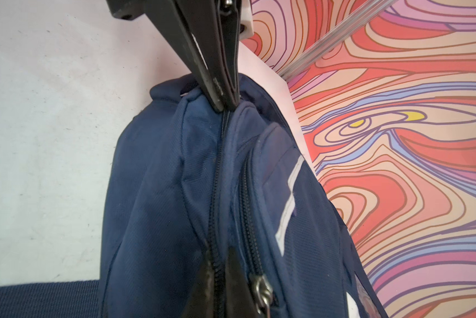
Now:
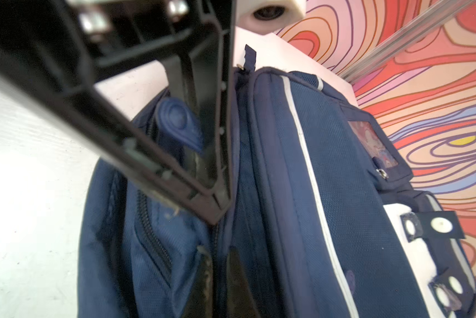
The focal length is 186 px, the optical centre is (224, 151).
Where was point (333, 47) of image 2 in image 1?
[272, 48]
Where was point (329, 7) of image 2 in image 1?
[269, 14]
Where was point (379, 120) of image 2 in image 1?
[307, 110]
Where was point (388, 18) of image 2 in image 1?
[310, 30]
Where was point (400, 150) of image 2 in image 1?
[321, 133]
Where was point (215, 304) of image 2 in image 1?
on the gripper
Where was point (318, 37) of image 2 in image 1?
[261, 38]
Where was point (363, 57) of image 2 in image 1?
[294, 60]
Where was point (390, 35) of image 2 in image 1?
[312, 44]
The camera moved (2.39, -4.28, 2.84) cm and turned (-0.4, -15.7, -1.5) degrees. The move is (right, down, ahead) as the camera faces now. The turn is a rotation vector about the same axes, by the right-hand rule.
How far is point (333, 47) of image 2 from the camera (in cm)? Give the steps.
In image 1: (272, 48)
Lens distortion: small, but non-square pixels can throw off triangulation
Estimated depth ≈ 50.4 cm
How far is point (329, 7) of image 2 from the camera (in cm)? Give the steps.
In image 1: (269, 14)
Lens distortion: small, but non-square pixels can throw off triangulation
Estimated depth ≈ 43.0 cm
